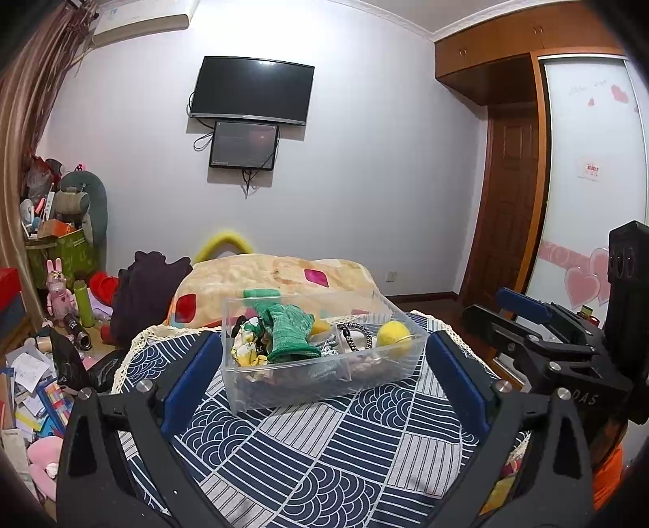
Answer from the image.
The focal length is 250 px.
Find the depth of the green glove at pixel 290,337. Give it in m. Tell me briefly.
Answer: 0.25 metres from the camera.
What depth does the camera see the patterned table at pixel 324,455 at? Give it in m. Tell me briefly.
Answer: 0.20 metres or so.
Can you tell me whether the surface at 379,475 or the surface at 453,269 is closer to the camera? Answer in a sentence.
Answer: The surface at 379,475 is nearer the lens.
